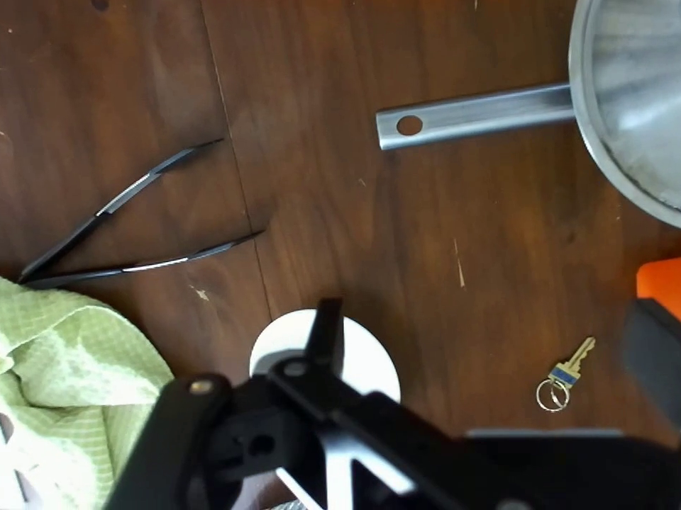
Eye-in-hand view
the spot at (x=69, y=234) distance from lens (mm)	543
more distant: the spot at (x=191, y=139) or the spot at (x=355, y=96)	spot at (x=191, y=139)
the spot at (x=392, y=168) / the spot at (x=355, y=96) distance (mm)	63
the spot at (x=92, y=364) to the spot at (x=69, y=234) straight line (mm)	132
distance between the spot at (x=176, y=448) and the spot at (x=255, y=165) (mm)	382
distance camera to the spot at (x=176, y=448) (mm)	93
